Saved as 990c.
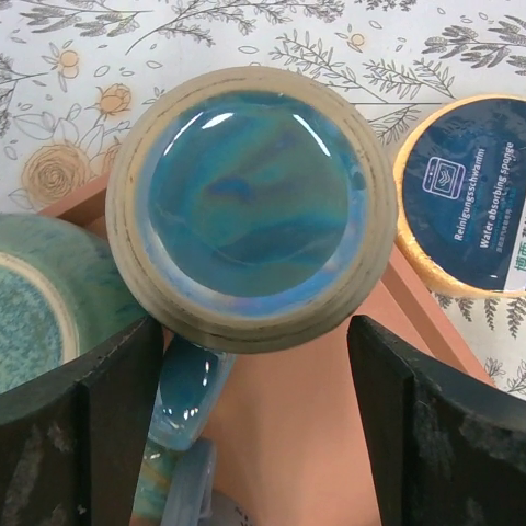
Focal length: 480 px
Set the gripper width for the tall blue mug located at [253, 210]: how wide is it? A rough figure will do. Around 82 mm
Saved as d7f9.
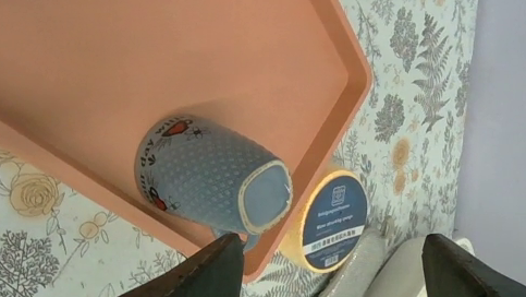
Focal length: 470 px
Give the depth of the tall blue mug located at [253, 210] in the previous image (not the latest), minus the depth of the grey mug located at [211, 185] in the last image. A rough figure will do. -132 mm
